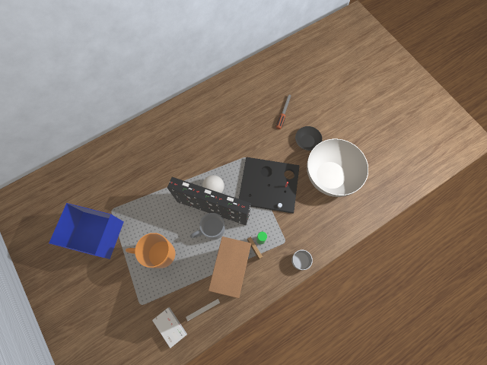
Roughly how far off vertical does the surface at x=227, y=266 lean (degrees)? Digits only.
90
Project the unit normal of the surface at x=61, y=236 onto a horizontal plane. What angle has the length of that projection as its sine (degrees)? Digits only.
90
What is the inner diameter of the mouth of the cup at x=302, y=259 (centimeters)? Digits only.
5.3
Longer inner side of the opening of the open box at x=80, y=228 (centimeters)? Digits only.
12.9
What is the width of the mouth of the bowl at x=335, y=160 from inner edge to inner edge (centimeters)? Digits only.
17.7
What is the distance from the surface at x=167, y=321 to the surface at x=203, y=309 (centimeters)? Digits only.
10.0
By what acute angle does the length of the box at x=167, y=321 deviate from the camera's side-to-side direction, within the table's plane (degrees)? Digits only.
52
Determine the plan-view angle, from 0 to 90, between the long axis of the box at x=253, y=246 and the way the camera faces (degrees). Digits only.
32
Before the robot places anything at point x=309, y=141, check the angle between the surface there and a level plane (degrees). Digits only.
1
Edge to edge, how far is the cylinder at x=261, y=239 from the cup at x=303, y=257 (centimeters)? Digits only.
8.9
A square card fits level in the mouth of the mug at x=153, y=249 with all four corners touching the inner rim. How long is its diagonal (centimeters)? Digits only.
8.5
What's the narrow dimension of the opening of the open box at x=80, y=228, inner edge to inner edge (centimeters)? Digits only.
11.2
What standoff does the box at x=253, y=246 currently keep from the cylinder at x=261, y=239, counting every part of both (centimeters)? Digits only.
1.2
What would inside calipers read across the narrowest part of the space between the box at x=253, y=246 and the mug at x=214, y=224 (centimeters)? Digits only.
7.2
